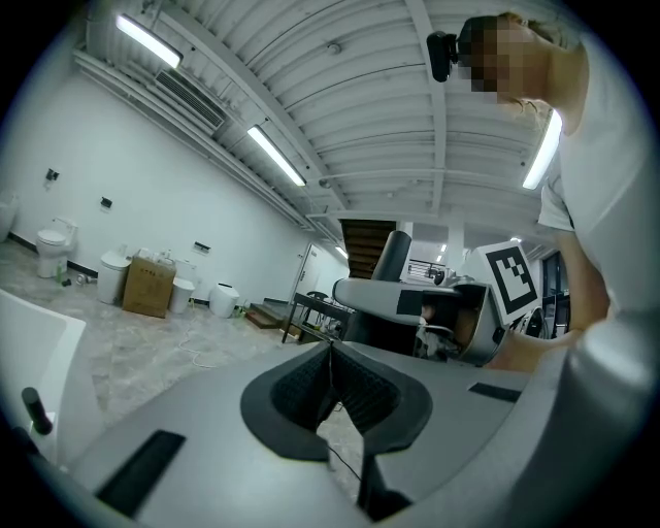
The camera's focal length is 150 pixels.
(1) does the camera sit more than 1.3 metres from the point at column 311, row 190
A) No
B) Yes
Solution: B
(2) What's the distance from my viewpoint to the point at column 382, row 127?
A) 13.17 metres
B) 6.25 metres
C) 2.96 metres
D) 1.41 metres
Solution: D
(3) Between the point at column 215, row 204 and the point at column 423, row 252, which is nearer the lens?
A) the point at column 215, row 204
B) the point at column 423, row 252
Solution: A
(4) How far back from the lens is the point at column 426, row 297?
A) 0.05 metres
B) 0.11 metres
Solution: B
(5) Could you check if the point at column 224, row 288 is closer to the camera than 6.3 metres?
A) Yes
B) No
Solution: A
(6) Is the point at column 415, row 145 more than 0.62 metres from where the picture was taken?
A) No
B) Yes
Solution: B
